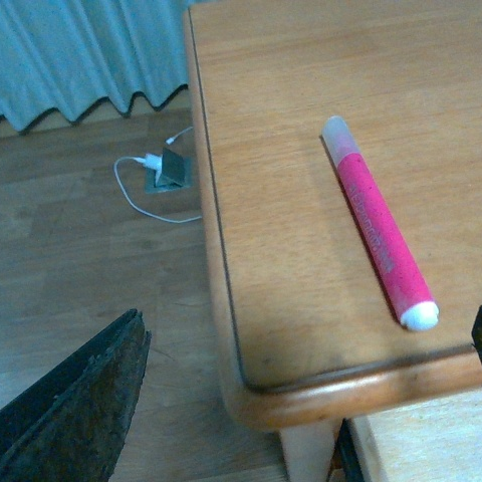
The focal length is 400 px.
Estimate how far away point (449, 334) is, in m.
0.159
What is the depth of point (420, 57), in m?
0.306
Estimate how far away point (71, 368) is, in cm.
7.5
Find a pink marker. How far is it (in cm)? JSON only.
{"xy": [379, 224], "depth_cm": 18.2}
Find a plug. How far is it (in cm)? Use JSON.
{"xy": [153, 161], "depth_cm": 101.4}
